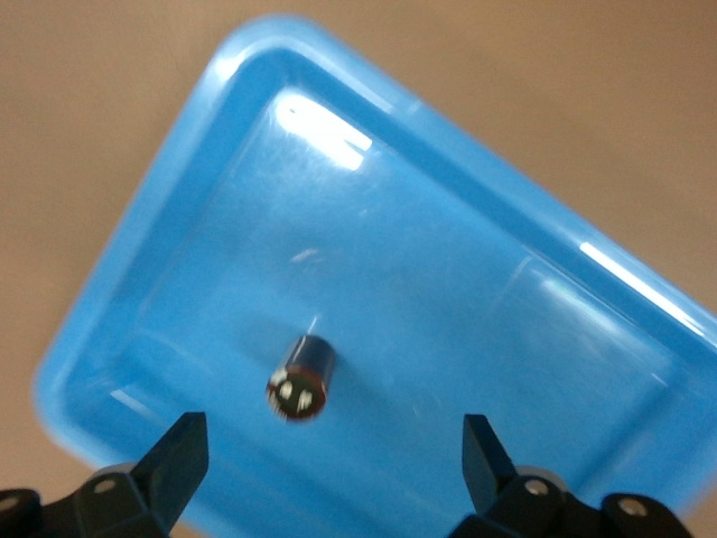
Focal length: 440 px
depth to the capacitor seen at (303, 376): 8.3 inches
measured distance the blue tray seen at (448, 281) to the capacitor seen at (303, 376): 3.8 inches
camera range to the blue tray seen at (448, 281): 9.6 inches
